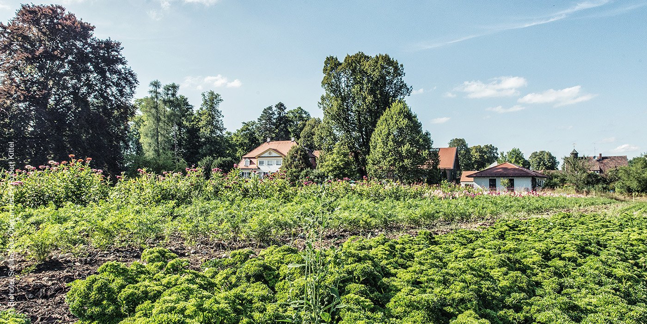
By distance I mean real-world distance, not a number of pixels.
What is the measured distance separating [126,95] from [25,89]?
20.7 feet

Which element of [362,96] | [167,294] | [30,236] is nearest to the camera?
[167,294]

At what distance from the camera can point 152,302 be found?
2613 millimetres

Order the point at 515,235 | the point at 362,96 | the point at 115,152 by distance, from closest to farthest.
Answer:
the point at 515,235, the point at 115,152, the point at 362,96

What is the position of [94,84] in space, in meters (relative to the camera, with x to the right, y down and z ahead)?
(-15.73, -5.28, 22.64)

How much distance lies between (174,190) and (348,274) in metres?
6.87

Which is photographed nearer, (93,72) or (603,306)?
(603,306)

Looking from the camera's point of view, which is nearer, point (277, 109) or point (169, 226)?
point (169, 226)

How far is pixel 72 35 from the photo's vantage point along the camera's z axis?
829 inches

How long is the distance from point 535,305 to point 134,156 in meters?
33.3

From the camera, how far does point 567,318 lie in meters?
2.86

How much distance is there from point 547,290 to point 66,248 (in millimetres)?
5716

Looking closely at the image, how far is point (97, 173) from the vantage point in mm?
8492

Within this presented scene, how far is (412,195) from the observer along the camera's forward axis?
13828 mm

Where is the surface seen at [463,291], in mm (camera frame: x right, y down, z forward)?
(1309, 1205, 3082)

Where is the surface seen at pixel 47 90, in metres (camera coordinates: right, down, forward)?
(-16.75, -4.34, 20.06)

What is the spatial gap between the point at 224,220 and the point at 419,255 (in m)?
3.28

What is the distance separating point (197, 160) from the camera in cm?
4362

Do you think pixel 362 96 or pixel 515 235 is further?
pixel 362 96

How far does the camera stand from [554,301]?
313 centimetres

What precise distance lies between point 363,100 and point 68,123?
23189 millimetres

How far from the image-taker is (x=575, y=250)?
16.0 feet

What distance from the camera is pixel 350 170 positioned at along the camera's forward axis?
3050 cm
